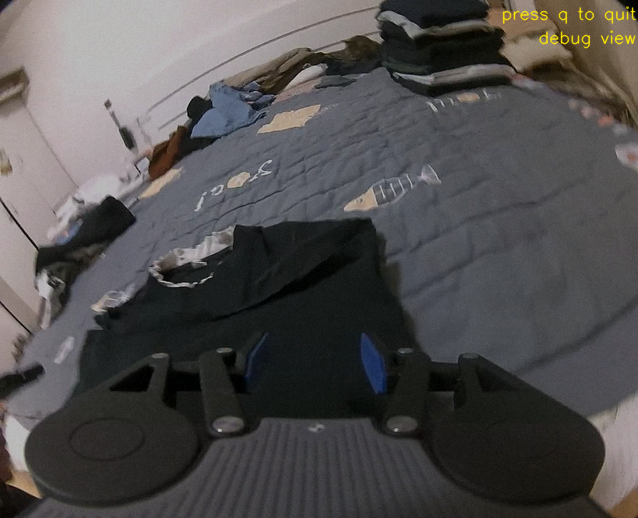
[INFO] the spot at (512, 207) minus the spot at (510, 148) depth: -7.6 cm
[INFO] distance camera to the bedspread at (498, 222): 26.2 cm
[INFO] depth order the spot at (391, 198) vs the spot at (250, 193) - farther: the spot at (250, 193)
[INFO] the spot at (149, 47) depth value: 130.7 cm
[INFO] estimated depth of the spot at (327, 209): 40.7 cm
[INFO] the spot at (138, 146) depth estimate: 182.2 cm
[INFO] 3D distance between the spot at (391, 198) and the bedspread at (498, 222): 14.3 cm
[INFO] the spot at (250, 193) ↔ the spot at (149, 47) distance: 177.8 cm
